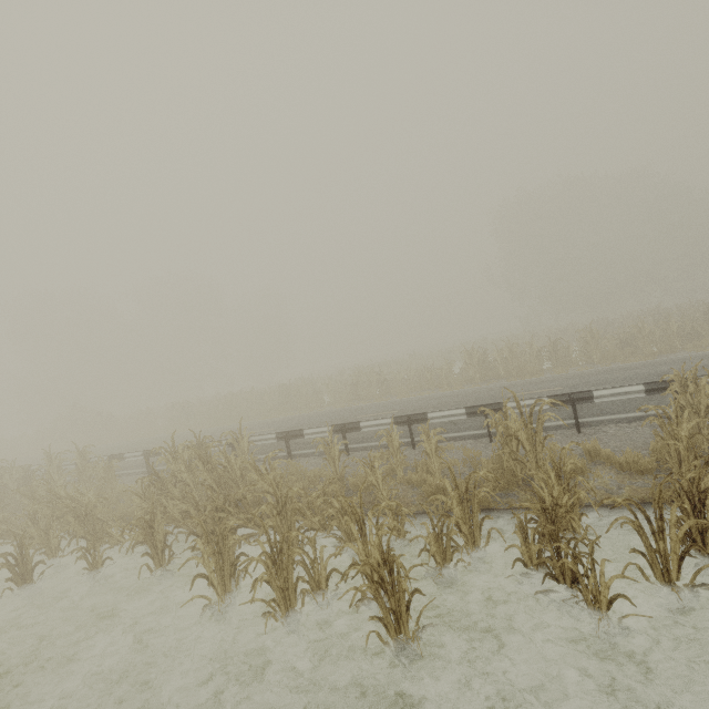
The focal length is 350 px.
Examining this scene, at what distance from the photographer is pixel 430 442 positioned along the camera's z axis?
7.52 m

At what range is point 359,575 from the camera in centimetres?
620

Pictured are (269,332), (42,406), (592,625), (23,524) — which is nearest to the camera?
(592,625)

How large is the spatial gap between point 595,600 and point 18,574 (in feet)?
33.5

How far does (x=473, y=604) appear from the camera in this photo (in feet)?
16.5

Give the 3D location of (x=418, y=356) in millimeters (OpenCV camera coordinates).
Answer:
(5890, 154, 32781)

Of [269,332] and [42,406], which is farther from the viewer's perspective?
[269,332]

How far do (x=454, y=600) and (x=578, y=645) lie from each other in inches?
62.0

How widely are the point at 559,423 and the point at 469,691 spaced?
6807 millimetres

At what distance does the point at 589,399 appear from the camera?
8609 millimetres

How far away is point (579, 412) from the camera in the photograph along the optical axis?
9430 mm

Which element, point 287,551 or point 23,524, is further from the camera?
point 23,524

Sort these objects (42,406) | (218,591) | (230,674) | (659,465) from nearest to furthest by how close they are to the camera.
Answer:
(230,674) < (218,591) < (659,465) < (42,406)

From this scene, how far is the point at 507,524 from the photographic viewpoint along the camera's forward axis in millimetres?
6066

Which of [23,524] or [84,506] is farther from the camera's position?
[23,524]

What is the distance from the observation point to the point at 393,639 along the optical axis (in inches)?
159

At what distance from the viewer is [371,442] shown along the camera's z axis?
35.8ft

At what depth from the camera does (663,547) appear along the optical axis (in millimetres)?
4004
